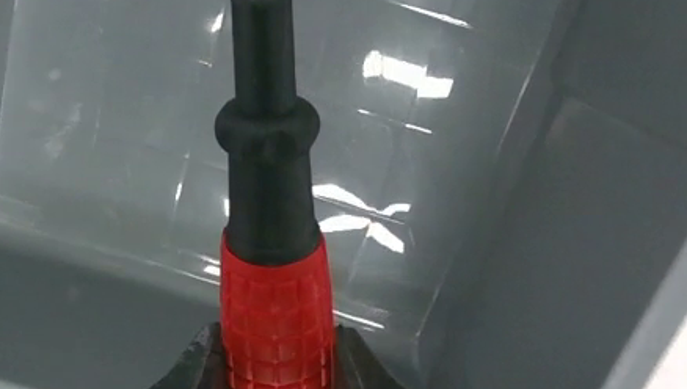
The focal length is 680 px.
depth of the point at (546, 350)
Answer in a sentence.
Measured from the camera, the point at (546, 350) is 0.249 m away.
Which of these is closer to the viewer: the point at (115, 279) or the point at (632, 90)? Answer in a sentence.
In the depth comparison of the point at (115, 279) and the point at (632, 90), the closer one is the point at (632, 90).
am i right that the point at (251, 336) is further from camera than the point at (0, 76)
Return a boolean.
false
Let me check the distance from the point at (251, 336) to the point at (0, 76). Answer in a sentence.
Taking depth into account, the point at (251, 336) and the point at (0, 76) are 0.267 m apart.
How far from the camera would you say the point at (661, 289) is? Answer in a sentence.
The depth of the point at (661, 289) is 0.196 m.
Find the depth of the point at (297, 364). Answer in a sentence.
The camera's distance to the point at (297, 364) comes out to 0.131 m.
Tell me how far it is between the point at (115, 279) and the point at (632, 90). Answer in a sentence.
From the point at (115, 279) to the point at (632, 90) it is 0.266 m.
